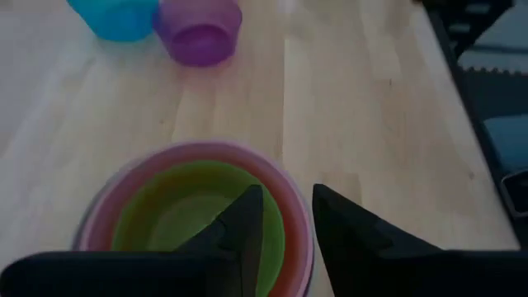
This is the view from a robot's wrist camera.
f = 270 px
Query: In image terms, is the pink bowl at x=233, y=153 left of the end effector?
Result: Yes
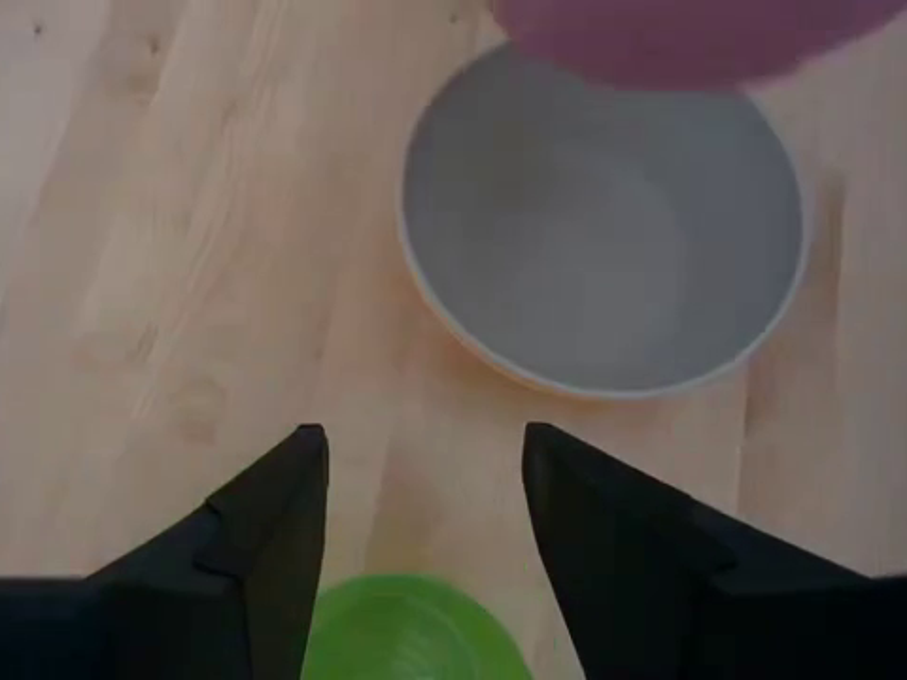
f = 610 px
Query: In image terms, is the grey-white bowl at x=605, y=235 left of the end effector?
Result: No
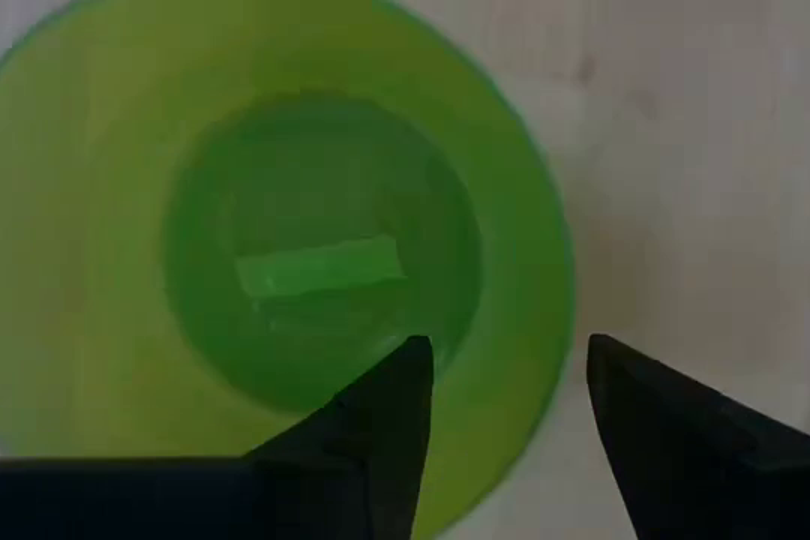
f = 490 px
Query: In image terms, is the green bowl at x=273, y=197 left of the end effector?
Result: Yes
